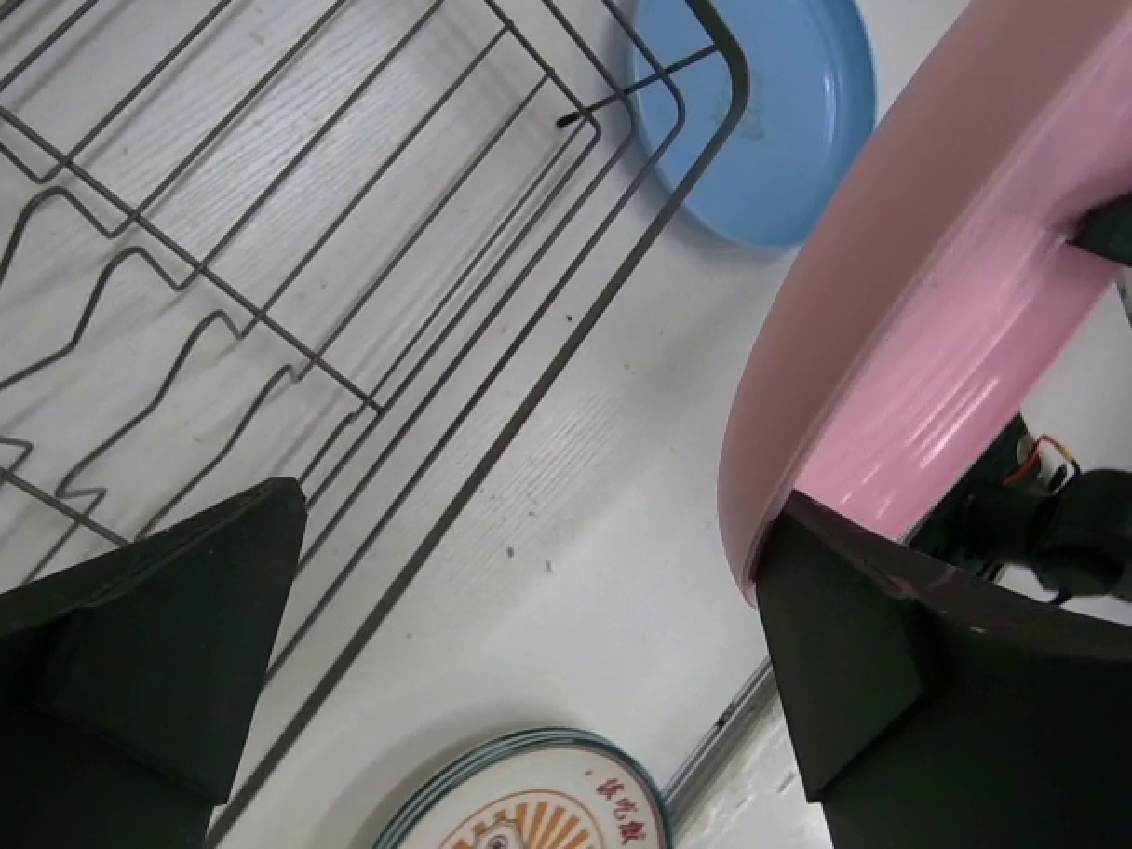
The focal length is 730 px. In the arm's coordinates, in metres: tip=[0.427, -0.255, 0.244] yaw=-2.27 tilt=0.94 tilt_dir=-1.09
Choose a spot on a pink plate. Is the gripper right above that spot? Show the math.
Pink plate: at (1017, 127)
Going straight down, the gripper lands at: (313, 426)
Gap right in the picture ≈ 0.022 m
Gap up in the picture ≈ 0.051 m
Picture right, in the arm's axes = (cos(yaw), sin(yaw)) = (cos(-2.27), sin(-2.27)) = (-0.644, -0.765)
Picture up, in the arm's axes = (-sin(yaw), cos(yaw)) = (0.765, -0.644)
Move = gap right × picture right + gap up × picture up = 0.022 × (-0.644, -0.765) + 0.051 × (0.765, -0.644) = (0.025, -0.050) m
Goal = tip + move = (0.427, -0.255) + (0.025, -0.050) = (0.452, -0.305) m
Distance to move = √(0.025² + (-0.050)²) = 0.056 m
Lined up (within 0.02 m)? 0.056 ≥ 0.02, so no
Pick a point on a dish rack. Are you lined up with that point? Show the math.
Dish rack: at (285, 207)
Going straight down, the gripper lands at: (313, 426)
Gap right in the picture ≈ -0.012 m
Gap up in the picture ≈ 0.104 m
Picture right, in the arm's axes = (cos(yaw), sin(yaw)) = (cos(-2.27), sin(-2.27)) = (-0.644, -0.765)
Picture up, in the arm's axes = (-sin(yaw), cos(yaw)) = (0.765, -0.644)
Move = gap right × picture right + gap up × picture up = -0.012 × (-0.644, -0.765) + 0.104 × (0.765, -0.644) = (0.087, -0.058) m
Goal = tip + move = (0.427, -0.255) + (0.087, -0.058) = (0.514, -0.313) m
Distance to move = √(0.087² + (-0.058)²) = 0.105 m
Lined up (within 0.02 m)? 0.105 ≥ 0.02, so no
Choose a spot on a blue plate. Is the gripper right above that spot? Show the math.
Blue plate: at (786, 6)
Going straight down, the gripper lands at: (313, 426)
Gap right in the picture ≈ 0.291 m
Gap up in the picture ≈ 0.258 m
Picture right, in the arm's axes = (cos(yaw), sin(yaw)) = (cos(-2.27), sin(-2.27)) = (-0.644, -0.765)
Picture up, in the arm's axes = (-sin(yaw), cos(yaw)) = (0.765, -0.644)
Move = gap right × picture right + gap up × picture up = 0.291 × (-0.644, -0.765) + 0.258 × (0.765, -0.644) = (0.010, -0.389) m
Goal = tip + move = (0.427, -0.255) + (0.010, -0.389) = (0.437, -0.644) m
Distance to move = √(0.010² + (-0.389)²) = 0.389 m
Lined up (within 0.02 m)? 0.389 ≥ 0.02, so no
